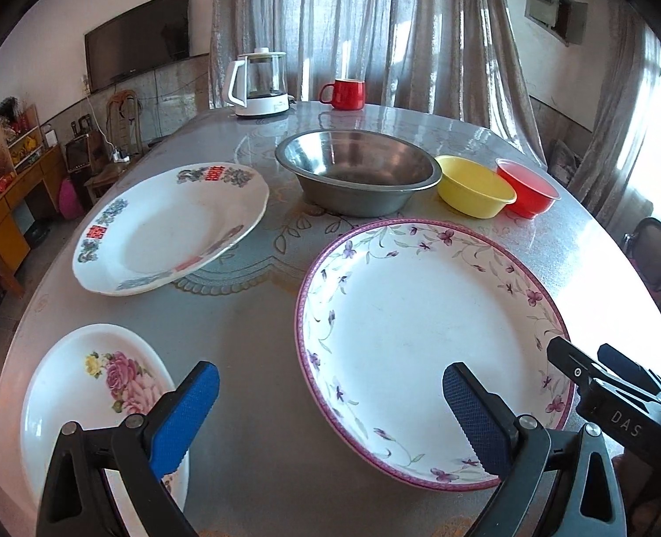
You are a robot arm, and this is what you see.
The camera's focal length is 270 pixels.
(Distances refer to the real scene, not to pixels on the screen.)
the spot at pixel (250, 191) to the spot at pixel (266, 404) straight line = 18.5 cm.
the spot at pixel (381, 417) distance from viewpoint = 13.0 cm.
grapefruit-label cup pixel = Not visible.
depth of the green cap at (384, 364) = No green cap visible.
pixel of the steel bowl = (359, 175)
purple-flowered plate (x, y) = (430, 351)
